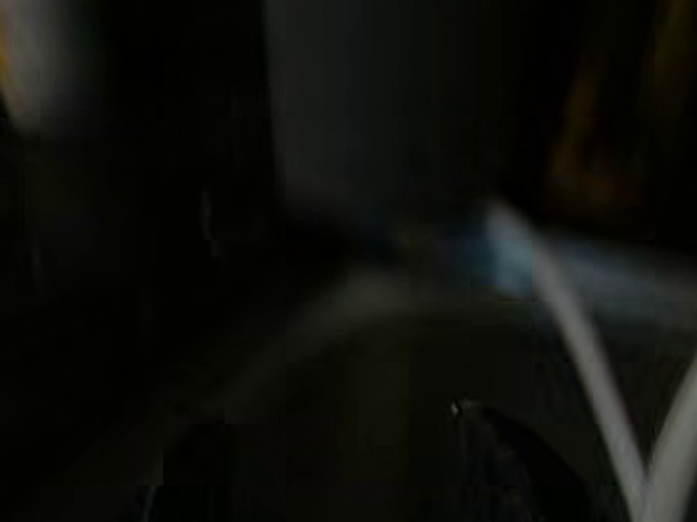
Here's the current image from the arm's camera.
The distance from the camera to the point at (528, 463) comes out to 9 cm.
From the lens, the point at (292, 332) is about 31 cm away.
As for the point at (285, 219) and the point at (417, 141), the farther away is the point at (285, 219).
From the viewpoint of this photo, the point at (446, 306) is 34 cm away.
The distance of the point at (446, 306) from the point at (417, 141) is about 7 cm.
